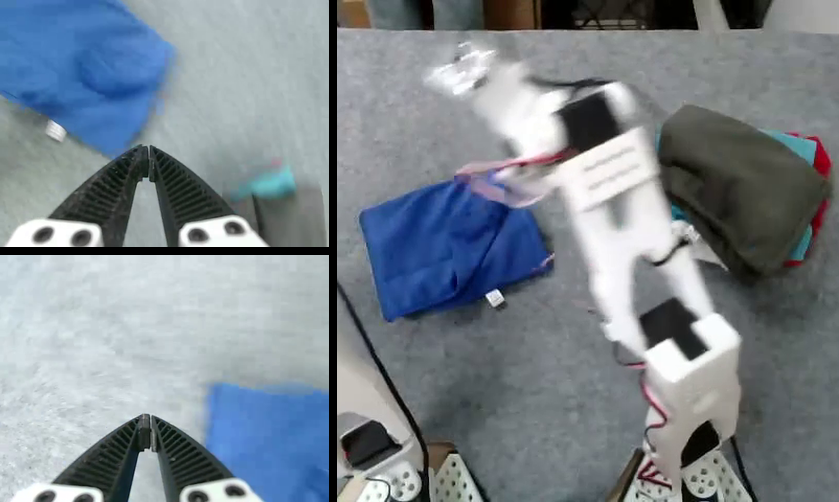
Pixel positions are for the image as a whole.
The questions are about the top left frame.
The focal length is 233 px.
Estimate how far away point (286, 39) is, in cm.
29.3
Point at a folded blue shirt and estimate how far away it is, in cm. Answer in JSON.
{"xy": [88, 72], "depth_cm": 25.0}
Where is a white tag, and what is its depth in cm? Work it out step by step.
Pixel: (54, 130)
Endpoints: (47, 126), (64, 137)
Apparent size = √((64 − 47)² + (137 − 126)²) = 20 px
Physical size ≈ 2.1 cm
Distance = focal length × physical size / apparent size = 233 × 2.1 / 20 = 24.5 cm
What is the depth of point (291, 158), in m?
0.31
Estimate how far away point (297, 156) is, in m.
0.31
